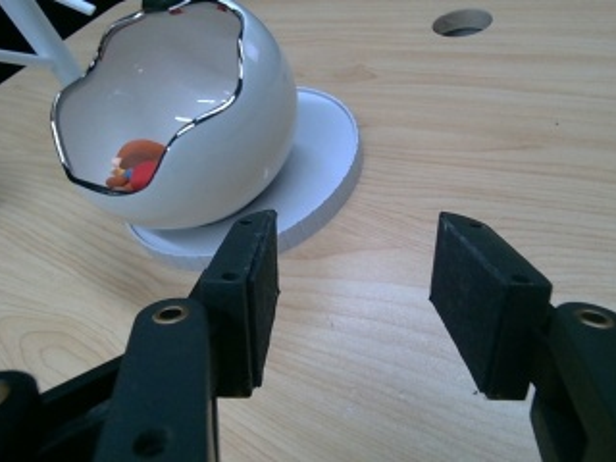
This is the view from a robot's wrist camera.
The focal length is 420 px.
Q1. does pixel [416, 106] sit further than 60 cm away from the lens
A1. No

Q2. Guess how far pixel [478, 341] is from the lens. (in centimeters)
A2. 8.0 cm

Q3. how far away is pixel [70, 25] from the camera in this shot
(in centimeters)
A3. 73.3 cm

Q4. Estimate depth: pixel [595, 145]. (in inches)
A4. 9.1 in

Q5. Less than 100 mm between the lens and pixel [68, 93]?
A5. No

